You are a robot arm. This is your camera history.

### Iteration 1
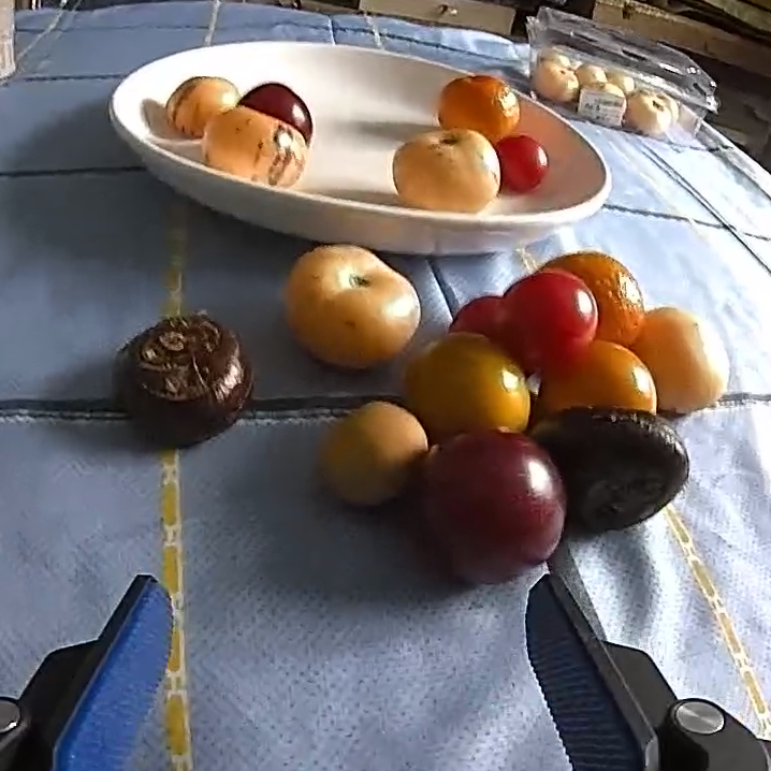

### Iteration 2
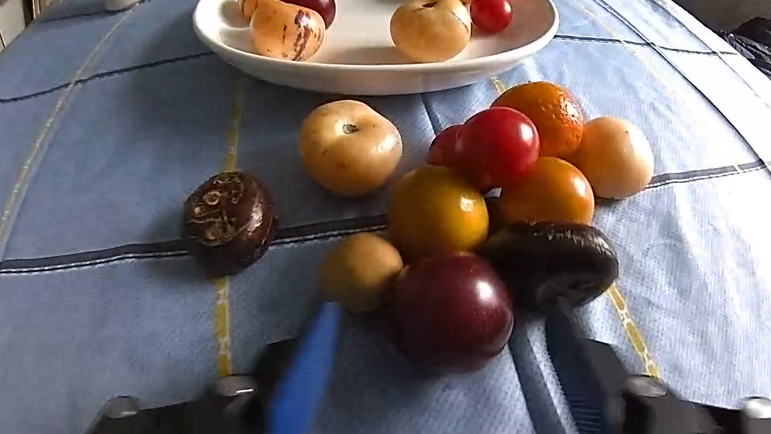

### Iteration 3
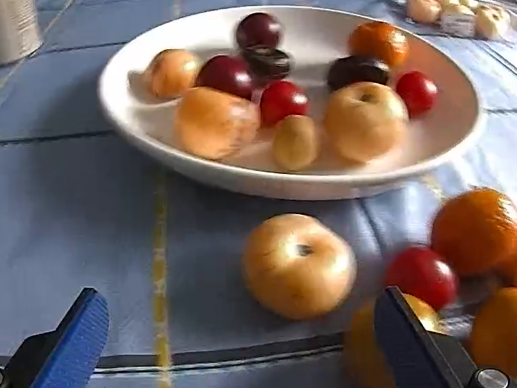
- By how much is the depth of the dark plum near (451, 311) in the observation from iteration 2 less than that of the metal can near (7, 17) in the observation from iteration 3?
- 0.230m
